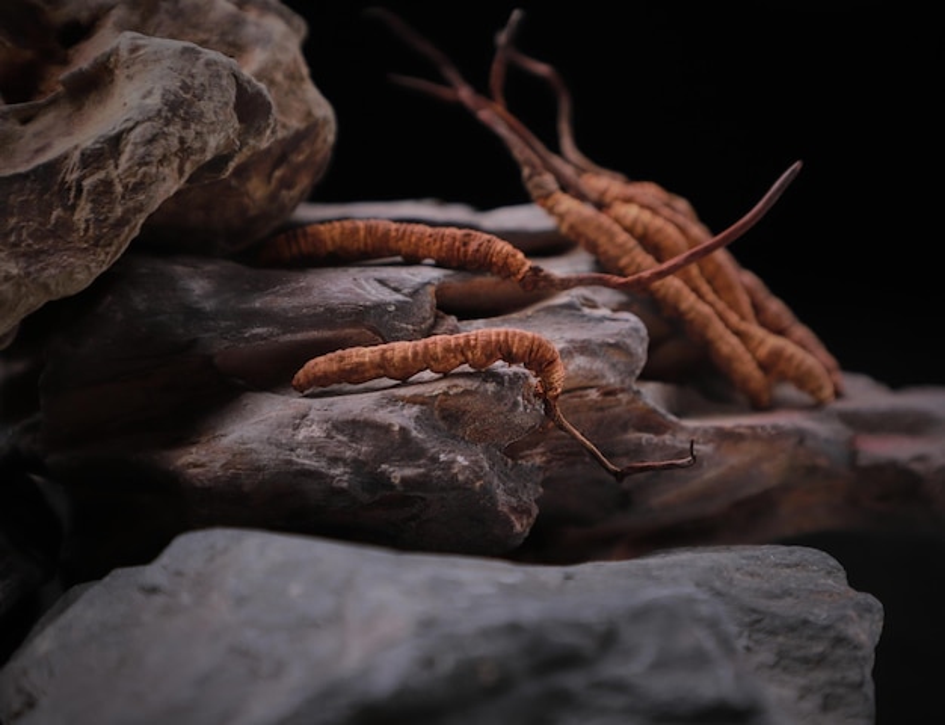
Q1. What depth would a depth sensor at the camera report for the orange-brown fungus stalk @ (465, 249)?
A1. about 20.9 cm

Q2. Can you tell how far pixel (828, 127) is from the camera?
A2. about 27.2 cm

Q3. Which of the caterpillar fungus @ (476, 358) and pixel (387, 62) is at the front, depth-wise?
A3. the caterpillar fungus @ (476, 358)

